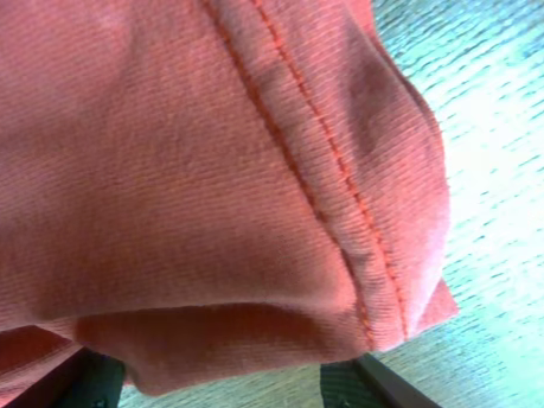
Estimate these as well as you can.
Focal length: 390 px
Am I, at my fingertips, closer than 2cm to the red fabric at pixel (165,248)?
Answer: No
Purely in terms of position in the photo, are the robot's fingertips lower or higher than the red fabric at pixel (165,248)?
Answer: Lower
